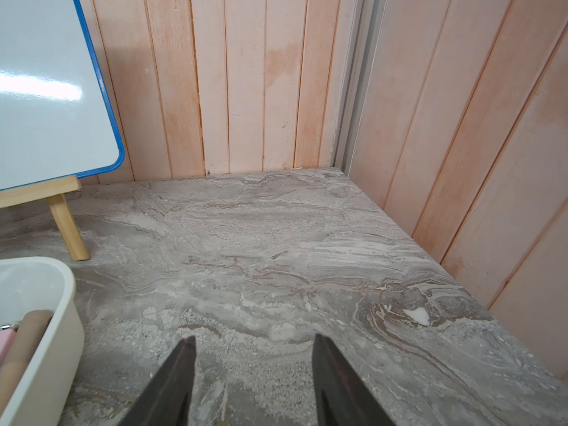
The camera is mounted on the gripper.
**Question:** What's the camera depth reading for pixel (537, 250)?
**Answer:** 25.8 cm

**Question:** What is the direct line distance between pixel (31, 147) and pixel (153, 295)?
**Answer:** 18.8 cm

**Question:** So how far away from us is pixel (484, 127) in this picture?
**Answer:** 29.5 cm

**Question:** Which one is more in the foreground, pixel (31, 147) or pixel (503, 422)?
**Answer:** Pixel (503, 422)

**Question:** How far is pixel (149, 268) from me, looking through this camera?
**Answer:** 27.5 cm

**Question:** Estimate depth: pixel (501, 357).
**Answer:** 23.4 cm

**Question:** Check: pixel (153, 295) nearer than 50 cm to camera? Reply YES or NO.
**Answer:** YES

